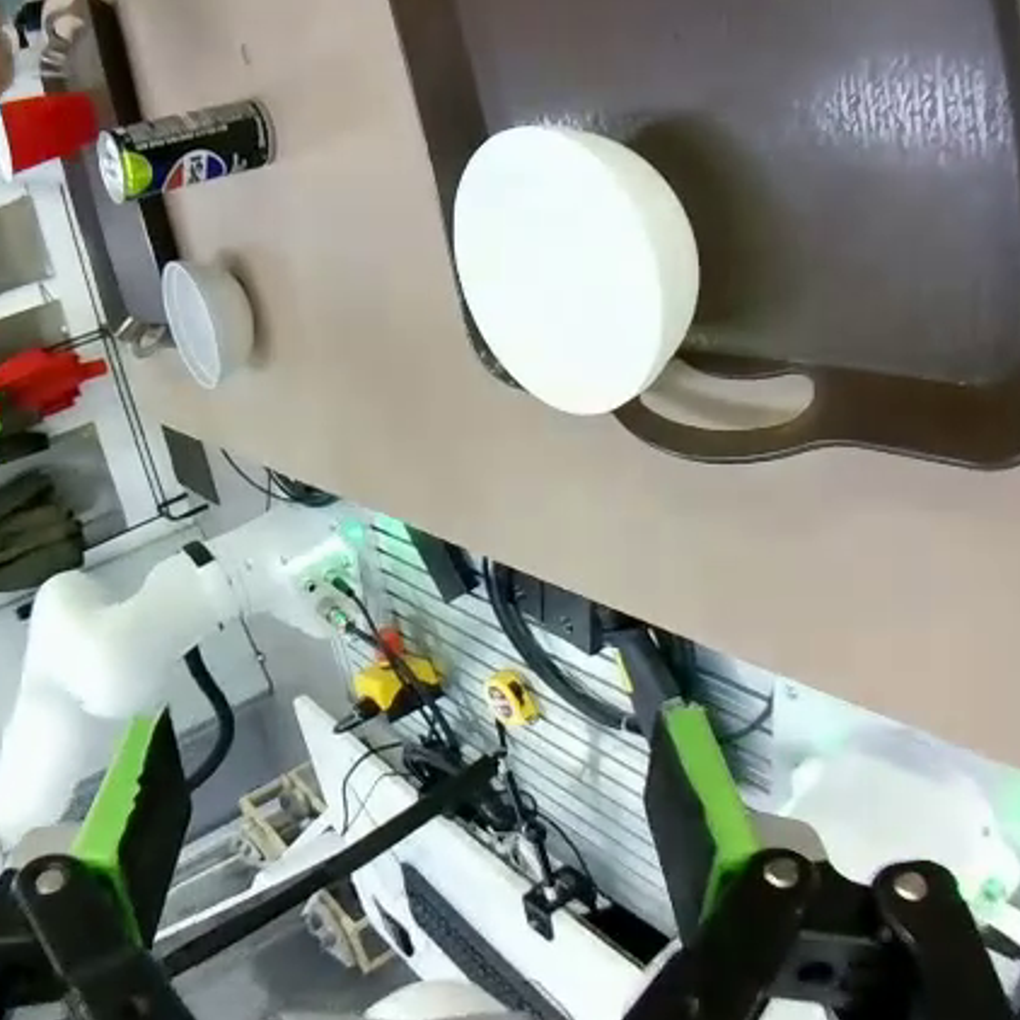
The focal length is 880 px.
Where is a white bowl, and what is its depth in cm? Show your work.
Location: (209, 310)
Edges: (193, 264), (229, 374)
Span in pixels = sqrt((229 - 193)**2 + (374 - 264)**2) = 116 px
Real span ~ 9.6 cm
Depth = focal length * real span / span in pixels = 880 * 9.6 / 116 = 72.8 cm
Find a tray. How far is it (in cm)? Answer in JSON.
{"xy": [815, 61], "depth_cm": 24.1}
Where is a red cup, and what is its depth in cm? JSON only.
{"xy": [32, 129], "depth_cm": 84.1}
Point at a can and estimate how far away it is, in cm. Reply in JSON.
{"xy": [151, 158], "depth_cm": 52.4}
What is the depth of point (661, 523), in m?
0.406
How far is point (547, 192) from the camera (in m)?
0.298
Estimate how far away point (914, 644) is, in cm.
30.0
